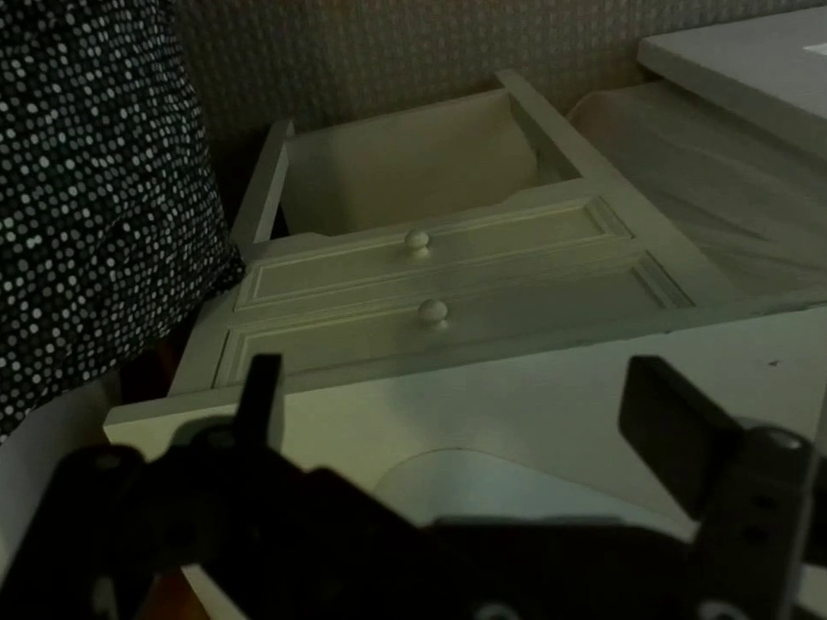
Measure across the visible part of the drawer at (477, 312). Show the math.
Real size ~ 29.9 cm
Edges: (220, 358), (670, 279)
Apparent size = sqrt((670 - 220)**2 + (358 - 279)**2) = 457 px
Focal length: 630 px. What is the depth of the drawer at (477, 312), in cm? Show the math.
Distance = focal length * real size / apparent size = 630 * 29.9 / 457 = 41.2 cm
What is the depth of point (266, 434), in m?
0.126
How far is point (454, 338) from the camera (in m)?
0.400
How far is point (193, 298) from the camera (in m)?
0.455
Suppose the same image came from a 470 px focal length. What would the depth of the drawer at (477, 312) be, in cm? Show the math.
Distance = focal length * real size / apparent size = 470 * 29.9 / 457 = 30.8 cm
